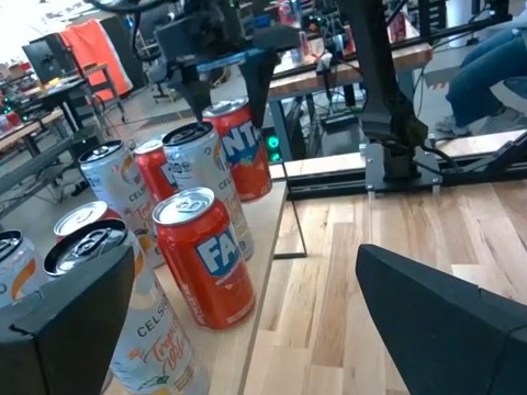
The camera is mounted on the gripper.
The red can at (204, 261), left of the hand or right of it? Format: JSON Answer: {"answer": "left"}
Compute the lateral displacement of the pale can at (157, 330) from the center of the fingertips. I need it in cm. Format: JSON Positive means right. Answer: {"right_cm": -4.8}
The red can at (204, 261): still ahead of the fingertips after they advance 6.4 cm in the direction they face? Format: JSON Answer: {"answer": true}
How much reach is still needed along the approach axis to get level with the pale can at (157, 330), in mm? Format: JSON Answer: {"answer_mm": 88}
